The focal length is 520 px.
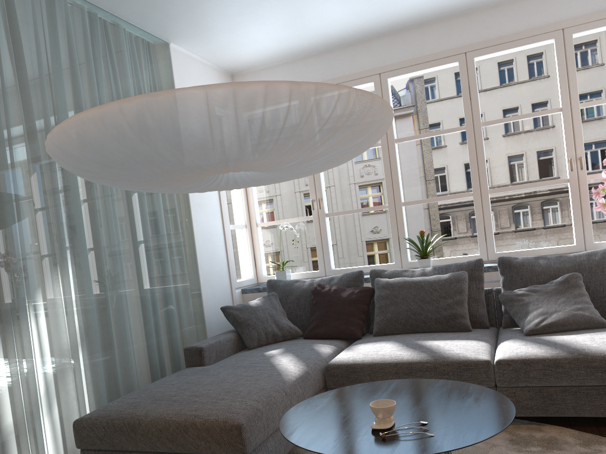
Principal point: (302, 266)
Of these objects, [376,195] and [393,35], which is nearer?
[393,35]

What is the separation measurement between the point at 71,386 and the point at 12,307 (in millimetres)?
555

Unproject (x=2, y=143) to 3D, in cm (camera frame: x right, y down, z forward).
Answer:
(-149, -61, 259)

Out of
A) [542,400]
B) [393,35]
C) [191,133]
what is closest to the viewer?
[191,133]

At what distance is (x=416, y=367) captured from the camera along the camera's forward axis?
9.54 feet

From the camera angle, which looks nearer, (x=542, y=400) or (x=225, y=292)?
(x=542, y=400)

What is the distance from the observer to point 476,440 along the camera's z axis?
5.17 feet

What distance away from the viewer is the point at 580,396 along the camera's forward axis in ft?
8.55

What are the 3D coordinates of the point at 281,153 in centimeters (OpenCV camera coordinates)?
(-8, -42, 194)

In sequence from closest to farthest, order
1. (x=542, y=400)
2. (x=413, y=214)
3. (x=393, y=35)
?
1. (x=542, y=400)
2. (x=393, y=35)
3. (x=413, y=214)

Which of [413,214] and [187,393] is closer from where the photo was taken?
[187,393]

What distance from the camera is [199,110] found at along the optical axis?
1.63 meters

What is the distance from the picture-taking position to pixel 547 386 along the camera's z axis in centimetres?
268

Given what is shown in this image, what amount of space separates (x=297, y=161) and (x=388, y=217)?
5956 cm

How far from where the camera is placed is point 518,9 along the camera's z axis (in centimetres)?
395

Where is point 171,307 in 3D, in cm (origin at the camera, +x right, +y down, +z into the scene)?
(-93, 29, 372)

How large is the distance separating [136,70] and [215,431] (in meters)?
2.59

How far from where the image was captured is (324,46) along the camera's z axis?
447 cm

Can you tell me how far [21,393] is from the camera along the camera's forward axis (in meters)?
2.56

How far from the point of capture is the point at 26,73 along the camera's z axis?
277 cm

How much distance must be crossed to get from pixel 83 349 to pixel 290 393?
1211 millimetres

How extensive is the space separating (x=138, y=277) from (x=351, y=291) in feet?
4.90

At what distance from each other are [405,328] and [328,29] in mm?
2406
